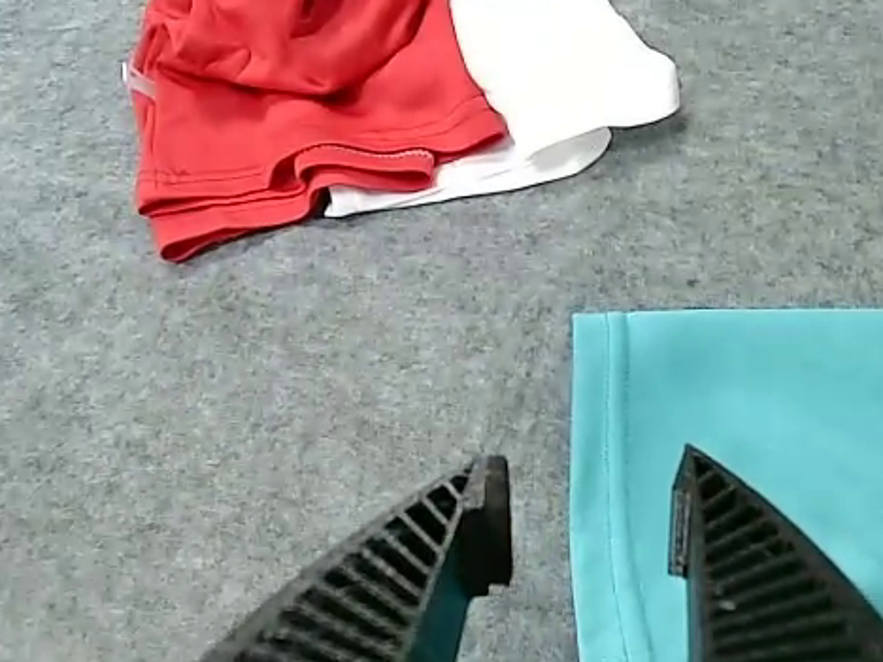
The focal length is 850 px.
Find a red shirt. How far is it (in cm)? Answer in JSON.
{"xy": [299, 38], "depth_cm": 41.8}
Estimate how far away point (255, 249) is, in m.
0.381
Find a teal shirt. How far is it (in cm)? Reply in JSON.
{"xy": [865, 491], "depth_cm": 27.2}
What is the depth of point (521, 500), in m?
0.296
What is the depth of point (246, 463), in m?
0.323
